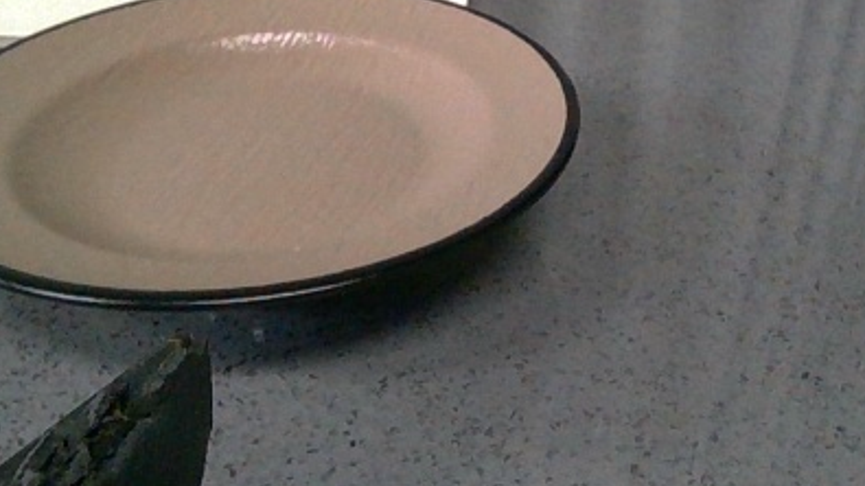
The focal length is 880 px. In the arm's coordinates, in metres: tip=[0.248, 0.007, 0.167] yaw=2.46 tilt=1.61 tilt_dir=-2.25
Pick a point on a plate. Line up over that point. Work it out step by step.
Plate: at (259, 143)
Where the gripper would land: below the picture
Gap right in the picture ≈ -0.093 m
Gap up in the picture ≈ 0.223 m
Picture right, in the arm's axes = (cos(yaw), sin(yaw)) = (cos(2.46), sin(2.46)) = (-0.777, 0.630)
Picture up, in the arm's axes = (-sin(yaw), cos(yaw)) = (-0.630, -0.777)
Move = gap right · picture right + gap up · picture up = -0.093 · (-0.777, 0.630) + 0.223 · (-0.630, -0.777) = (-0.068, -0.232) m
Goal = tip + move = (0.248, 0.007) + (-0.068, -0.232) = (0.180, -0.225) m
Distance to move = √((-0.068)² + (-0.232)²) = 0.242 m
Lined up before moving (within 0.02 m)? 0.242 ≥ 0.02, so no
